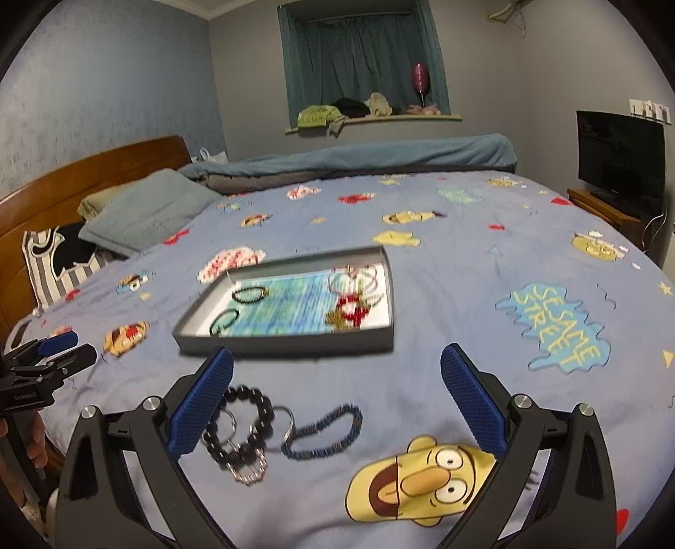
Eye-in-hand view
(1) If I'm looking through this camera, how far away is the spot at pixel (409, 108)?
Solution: Approximately 217.2 centimeters.
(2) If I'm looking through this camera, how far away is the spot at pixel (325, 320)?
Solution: Approximately 32.9 centimeters.
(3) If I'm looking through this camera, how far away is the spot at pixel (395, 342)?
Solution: Approximately 27.1 centimeters.
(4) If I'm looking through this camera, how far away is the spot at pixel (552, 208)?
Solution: Approximately 51.8 centimeters.
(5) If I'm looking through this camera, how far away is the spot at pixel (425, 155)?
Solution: Approximately 106.8 centimeters.
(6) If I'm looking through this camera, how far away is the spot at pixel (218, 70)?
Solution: Approximately 179.5 centimeters.
